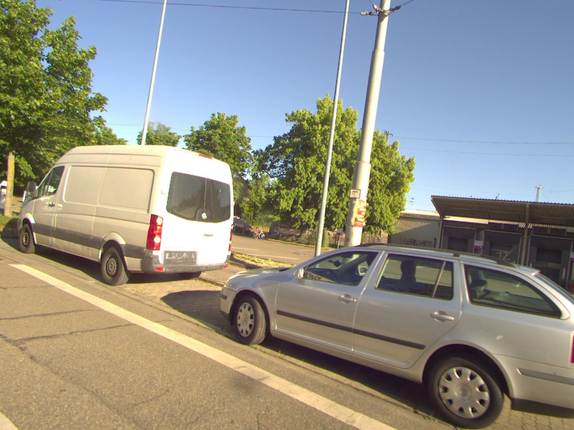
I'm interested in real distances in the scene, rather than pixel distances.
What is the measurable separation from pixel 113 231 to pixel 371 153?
5431mm

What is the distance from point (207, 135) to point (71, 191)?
30.2 metres

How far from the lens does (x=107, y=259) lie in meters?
6.84

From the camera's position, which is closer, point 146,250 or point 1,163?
point 146,250

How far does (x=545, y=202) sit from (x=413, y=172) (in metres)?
13.7

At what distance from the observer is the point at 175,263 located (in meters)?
6.60

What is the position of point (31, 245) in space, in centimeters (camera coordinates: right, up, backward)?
(-593, -70, -865)

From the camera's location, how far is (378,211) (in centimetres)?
3236

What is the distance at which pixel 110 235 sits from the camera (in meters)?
6.80

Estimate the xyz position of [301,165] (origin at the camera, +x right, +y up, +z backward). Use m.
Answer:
(1.39, 4.28, -31.65)

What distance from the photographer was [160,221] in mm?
6285

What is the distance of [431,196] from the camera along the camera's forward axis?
25289mm

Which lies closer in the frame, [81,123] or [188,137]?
[81,123]

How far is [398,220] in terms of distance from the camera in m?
36.8

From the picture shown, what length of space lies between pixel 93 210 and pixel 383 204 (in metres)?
28.3

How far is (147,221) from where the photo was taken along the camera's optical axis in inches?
247

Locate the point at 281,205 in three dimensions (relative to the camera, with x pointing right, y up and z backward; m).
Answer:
(-0.42, 0.78, -30.13)

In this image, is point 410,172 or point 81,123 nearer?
point 81,123

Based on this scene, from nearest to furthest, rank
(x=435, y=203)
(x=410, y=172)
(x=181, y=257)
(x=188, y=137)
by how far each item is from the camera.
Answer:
(x=181, y=257), (x=435, y=203), (x=410, y=172), (x=188, y=137)

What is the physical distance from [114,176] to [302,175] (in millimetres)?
23785

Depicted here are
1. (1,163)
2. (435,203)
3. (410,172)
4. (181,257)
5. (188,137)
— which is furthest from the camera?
(188,137)

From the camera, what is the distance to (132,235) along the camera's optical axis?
6.43m

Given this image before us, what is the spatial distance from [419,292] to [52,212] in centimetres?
786
